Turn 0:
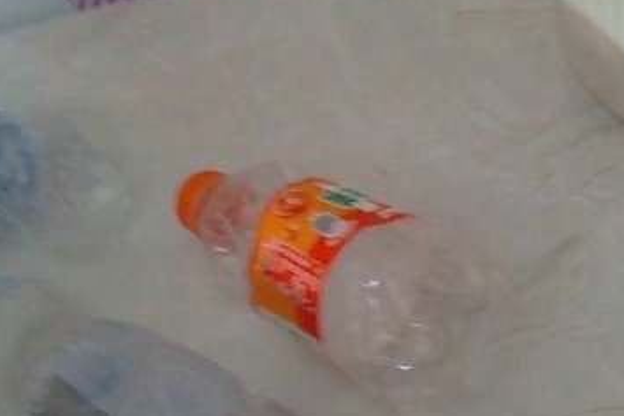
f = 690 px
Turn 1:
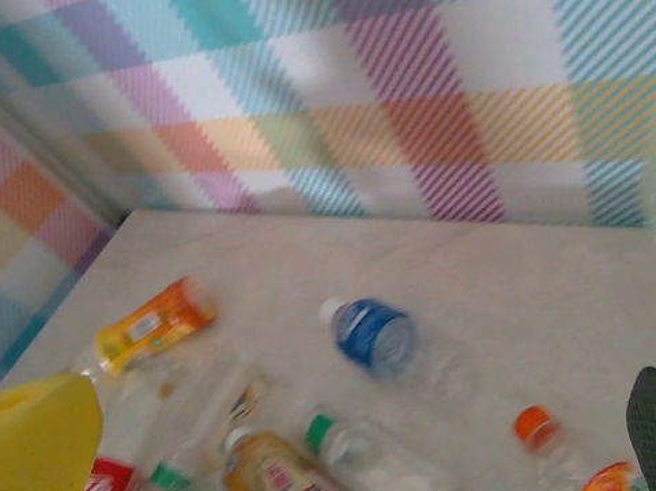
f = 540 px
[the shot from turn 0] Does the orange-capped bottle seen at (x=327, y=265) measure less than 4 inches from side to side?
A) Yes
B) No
A
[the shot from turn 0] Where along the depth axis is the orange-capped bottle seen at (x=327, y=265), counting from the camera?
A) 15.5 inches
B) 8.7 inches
B
